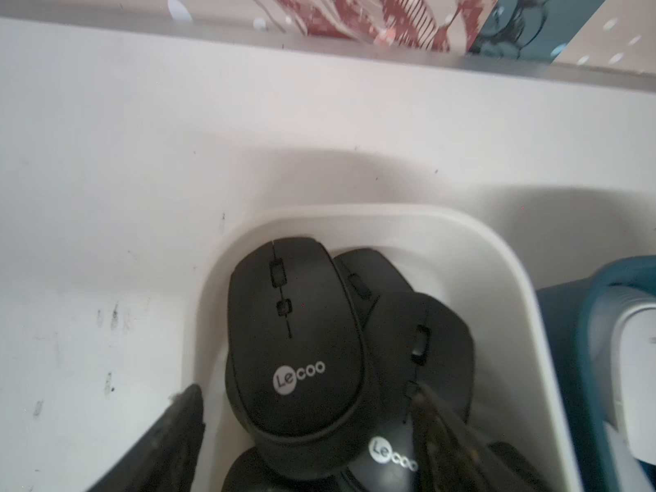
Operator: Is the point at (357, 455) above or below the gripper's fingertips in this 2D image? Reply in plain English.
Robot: In the 2D image, the point at (357, 455) is below the gripper's fingertips.
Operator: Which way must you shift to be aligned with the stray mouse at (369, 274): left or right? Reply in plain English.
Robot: In the photo, the stray mouse at (369, 274) is found to the right of the gripper.
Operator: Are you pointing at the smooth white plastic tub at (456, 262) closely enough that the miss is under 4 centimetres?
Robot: Nope.
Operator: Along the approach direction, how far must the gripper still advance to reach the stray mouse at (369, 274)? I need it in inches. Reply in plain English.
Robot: Moving straight along its axis, the tool tip reaches the level of the stray mouse at (369, 274) after 3.2 inches.
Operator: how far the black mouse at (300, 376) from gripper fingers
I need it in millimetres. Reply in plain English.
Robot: Measured at the fingertips, my distance to the black mouse at (300, 376) is 11 millimetres.
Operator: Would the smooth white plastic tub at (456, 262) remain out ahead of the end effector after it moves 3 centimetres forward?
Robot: Yep.
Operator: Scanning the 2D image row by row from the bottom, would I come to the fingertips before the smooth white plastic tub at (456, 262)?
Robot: Yep.
